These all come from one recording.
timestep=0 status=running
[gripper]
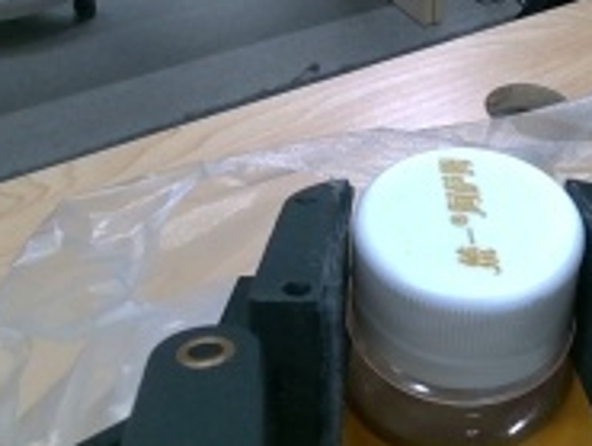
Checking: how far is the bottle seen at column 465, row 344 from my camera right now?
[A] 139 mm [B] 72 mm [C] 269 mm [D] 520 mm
[B] 72 mm
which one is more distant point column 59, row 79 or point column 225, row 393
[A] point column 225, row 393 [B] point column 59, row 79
[B] point column 59, row 79
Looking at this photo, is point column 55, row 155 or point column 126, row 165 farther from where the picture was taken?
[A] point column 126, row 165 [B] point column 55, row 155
[B] point column 55, row 155
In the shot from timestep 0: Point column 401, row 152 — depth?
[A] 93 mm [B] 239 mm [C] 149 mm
[B] 239 mm
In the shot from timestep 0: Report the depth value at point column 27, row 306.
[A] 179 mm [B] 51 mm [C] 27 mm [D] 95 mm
[A] 179 mm
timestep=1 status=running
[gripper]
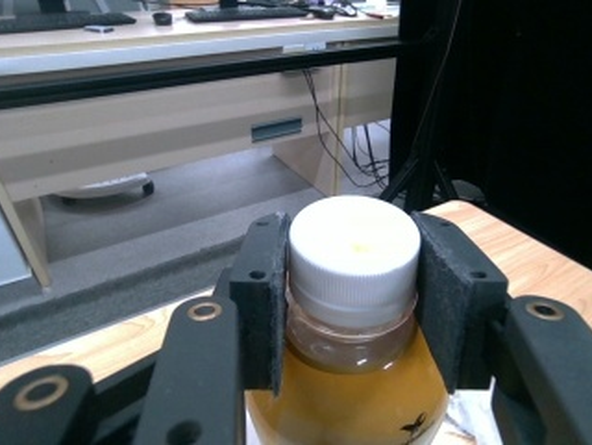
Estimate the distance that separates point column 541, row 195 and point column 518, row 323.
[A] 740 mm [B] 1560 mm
[B] 1560 mm
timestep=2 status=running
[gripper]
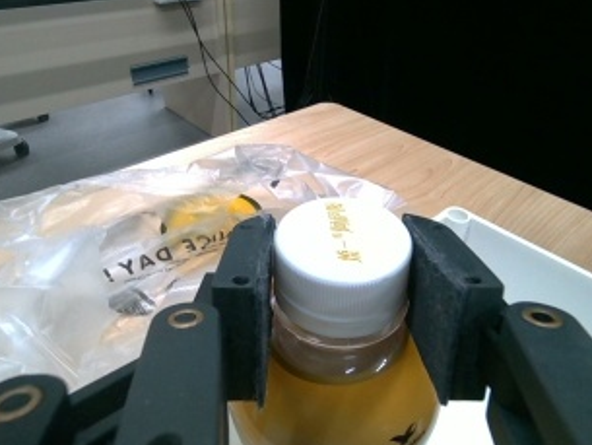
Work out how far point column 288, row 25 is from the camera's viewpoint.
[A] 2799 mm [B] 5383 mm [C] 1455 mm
[C] 1455 mm
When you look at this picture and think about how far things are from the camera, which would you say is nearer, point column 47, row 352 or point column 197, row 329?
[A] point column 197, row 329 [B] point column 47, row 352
[A] point column 197, row 329
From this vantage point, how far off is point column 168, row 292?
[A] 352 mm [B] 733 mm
[A] 352 mm
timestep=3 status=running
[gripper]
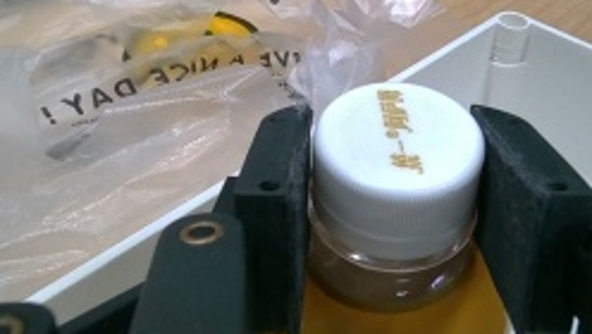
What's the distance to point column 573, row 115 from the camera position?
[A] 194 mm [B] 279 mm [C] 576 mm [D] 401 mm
[B] 279 mm
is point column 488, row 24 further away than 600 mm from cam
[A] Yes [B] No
[B] No
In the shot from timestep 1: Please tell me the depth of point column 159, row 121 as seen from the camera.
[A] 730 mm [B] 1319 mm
[B] 1319 mm
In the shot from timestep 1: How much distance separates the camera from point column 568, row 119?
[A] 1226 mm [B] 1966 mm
[A] 1226 mm
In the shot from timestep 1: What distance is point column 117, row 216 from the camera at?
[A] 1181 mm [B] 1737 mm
[B] 1737 mm
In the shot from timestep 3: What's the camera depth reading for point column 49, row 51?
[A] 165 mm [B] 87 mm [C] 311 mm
[C] 311 mm
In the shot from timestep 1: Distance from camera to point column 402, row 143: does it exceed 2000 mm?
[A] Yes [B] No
[B] No
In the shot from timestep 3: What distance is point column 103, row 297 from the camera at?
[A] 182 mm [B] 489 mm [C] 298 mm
[A] 182 mm
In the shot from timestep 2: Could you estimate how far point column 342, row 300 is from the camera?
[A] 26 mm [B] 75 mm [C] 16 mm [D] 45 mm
[B] 75 mm
